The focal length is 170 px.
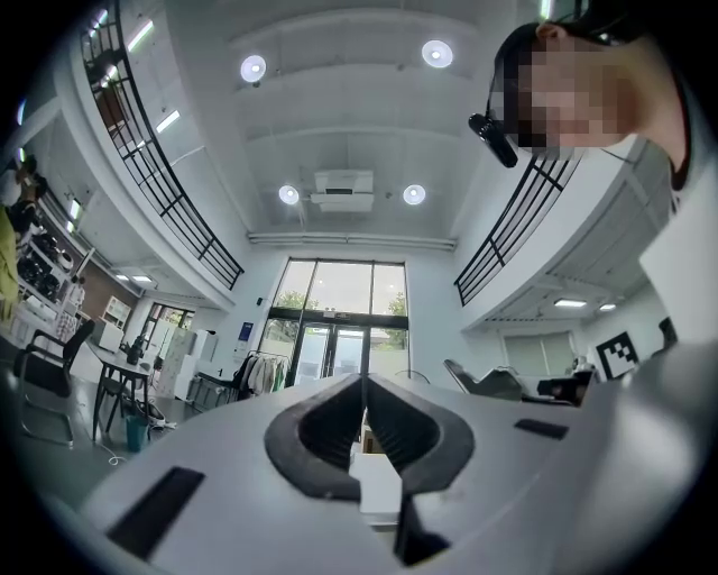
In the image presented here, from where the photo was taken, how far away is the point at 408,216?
15.969 ft

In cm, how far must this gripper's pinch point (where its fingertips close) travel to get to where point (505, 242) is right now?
352.7

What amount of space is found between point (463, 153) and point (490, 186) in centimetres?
136.2

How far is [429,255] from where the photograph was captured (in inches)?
184.16

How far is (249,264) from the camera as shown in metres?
4.58

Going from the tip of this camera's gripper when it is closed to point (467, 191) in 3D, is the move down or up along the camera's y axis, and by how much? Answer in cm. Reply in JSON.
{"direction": "up", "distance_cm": 229.2}

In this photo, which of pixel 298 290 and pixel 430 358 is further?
pixel 298 290

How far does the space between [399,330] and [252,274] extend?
4.29 meters

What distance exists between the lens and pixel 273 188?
4.37 metres

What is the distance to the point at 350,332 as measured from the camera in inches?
149.49

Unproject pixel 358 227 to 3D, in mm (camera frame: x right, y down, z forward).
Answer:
(-71, -1880, 5070)

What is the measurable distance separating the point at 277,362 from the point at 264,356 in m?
0.34

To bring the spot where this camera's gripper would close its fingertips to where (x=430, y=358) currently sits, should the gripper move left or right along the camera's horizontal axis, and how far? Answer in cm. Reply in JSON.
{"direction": "right", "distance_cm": 142.0}

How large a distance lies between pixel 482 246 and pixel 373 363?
333.9cm

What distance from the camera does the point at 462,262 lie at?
3.87 meters

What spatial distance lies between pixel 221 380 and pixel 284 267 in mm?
3250

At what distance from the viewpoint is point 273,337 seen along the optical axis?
3.74 m

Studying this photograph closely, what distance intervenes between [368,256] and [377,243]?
0.46 metres

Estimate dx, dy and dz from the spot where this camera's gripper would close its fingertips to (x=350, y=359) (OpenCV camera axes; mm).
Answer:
(-226, 1507, 3364)

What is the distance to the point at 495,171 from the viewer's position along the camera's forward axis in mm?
2448

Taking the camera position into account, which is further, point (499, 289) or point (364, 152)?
point (364, 152)

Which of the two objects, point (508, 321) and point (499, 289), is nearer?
point (499, 289)

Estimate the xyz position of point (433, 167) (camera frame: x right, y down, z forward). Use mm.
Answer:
(1893, -3121, 3648)

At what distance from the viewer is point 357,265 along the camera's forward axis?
485.4 centimetres

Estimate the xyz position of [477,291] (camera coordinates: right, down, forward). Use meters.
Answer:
(2.532, 0.079, 3.243)
